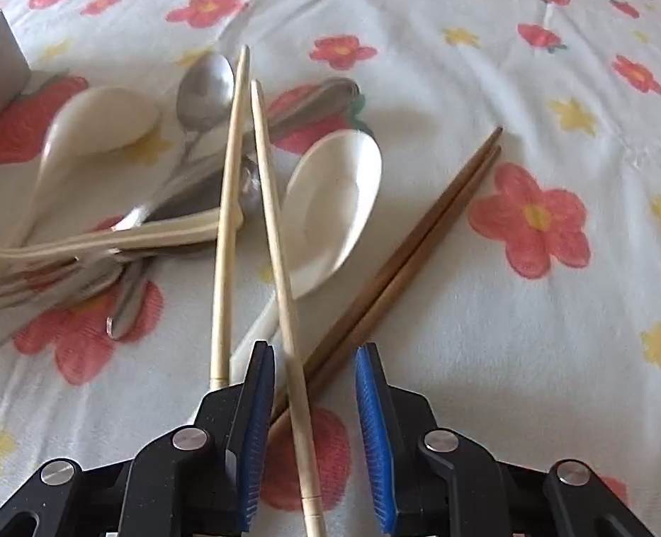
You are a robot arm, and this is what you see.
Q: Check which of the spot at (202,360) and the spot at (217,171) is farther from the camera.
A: spot at (217,171)
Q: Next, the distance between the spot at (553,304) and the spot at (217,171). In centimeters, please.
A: 14.3
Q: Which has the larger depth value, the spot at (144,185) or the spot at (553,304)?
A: spot at (144,185)
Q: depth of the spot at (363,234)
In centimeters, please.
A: 16.2
